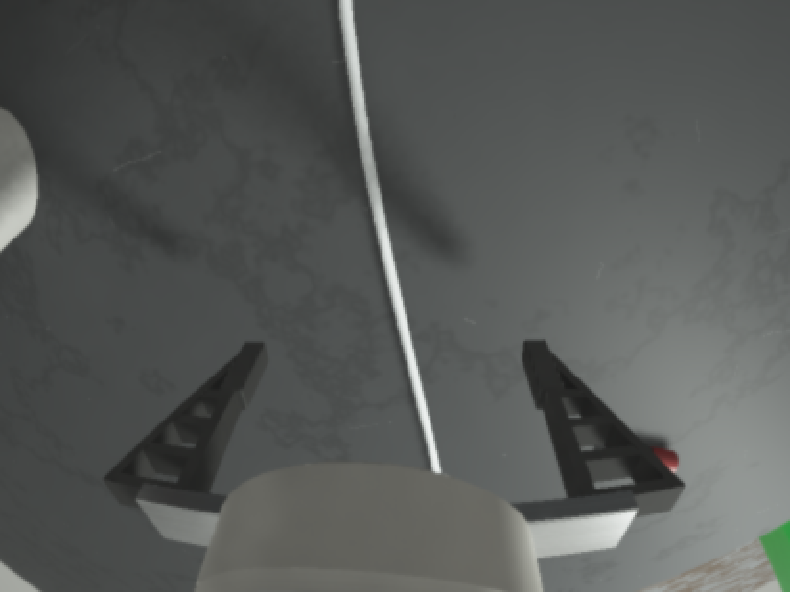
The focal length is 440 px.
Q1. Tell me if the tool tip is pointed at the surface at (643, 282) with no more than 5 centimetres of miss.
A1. no

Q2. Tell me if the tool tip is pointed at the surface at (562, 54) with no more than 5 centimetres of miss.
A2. no

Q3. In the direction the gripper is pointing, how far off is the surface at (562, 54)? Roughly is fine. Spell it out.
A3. two centimetres

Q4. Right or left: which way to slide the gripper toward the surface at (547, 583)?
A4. right

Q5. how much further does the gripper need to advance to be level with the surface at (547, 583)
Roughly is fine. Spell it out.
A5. three centimetres

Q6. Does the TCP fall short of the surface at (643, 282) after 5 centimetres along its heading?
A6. no

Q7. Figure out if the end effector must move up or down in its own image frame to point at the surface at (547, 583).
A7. down

